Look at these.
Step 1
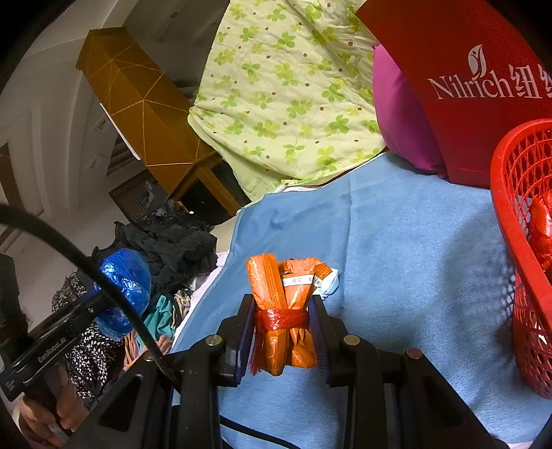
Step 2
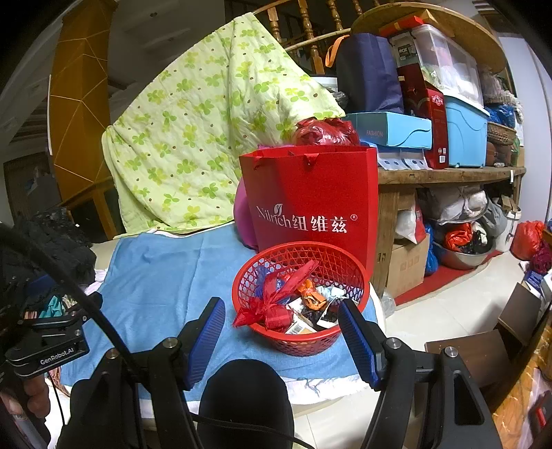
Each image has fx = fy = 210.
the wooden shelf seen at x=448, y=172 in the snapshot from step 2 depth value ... 58.9 cm
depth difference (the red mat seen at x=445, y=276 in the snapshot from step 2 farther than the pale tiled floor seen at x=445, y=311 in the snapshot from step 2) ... 17.2 cm
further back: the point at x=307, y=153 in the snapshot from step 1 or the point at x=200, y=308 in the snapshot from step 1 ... The point at x=307, y=153 in the snapshot from step 1
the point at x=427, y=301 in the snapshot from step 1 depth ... 18.2 cm
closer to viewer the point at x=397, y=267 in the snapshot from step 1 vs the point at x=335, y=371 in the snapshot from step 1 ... The point at x=335, y=371 in the snapshot from step 1
